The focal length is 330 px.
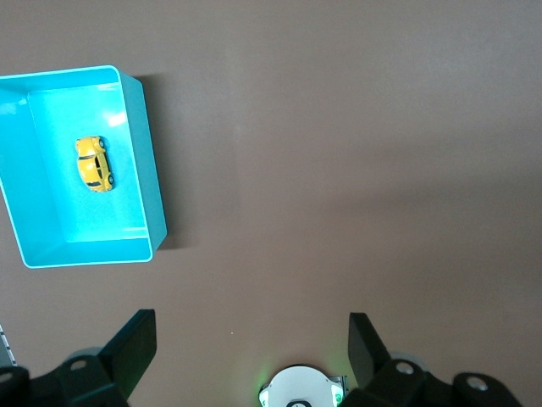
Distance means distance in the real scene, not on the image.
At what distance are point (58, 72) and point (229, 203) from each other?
34.7 cm

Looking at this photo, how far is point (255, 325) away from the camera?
0.707 metres

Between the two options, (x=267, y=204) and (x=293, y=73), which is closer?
(x=293, y=73)

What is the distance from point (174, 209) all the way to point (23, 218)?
0.869 feet

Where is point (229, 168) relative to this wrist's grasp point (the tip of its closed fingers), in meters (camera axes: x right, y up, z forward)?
(-0.073, 0.136, 0.458)

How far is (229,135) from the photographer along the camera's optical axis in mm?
607

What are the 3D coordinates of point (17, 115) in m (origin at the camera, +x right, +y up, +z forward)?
(-0.463, 0.165, 0.588)

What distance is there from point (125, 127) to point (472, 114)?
24.87 inches

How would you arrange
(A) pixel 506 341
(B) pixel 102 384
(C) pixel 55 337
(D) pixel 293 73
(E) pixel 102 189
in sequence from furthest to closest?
(C) pixel 55 337, (A) pixel 506 341, (E) pixel 102 189, (D) pixel 293 73, (B) pixel 102 384

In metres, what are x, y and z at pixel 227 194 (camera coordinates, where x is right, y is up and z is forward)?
(-0.090, 0.024, 0.636)

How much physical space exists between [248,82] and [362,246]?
0.377 m

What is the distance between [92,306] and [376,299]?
0.611 metres

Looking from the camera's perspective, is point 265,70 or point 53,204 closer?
point 265,70

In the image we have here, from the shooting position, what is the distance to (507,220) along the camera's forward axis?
2.038ft

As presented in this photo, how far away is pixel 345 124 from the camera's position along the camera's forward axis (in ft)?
1.939

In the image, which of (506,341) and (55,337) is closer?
(506,341)

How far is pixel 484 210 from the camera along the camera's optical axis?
619 millimetres

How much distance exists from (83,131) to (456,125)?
2.265 feet

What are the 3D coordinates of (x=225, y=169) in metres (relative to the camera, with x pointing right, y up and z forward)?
(-0.091, 0.072, 0.623)

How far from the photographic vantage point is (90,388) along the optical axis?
0.093 m

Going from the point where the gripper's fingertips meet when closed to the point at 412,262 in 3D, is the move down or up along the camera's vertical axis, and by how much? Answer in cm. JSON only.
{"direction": "down", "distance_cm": 4.8}

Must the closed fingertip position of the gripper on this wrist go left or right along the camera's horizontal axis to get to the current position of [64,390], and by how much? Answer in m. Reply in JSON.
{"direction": "left", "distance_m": 0.050}

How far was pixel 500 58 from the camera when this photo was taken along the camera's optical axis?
55.1cm

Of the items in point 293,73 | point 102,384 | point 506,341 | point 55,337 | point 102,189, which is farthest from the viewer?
point 55,337

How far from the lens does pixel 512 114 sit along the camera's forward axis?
0.573 meters

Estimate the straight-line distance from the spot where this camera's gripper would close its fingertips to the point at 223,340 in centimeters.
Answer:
61.1

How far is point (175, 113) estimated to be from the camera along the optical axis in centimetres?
60.2
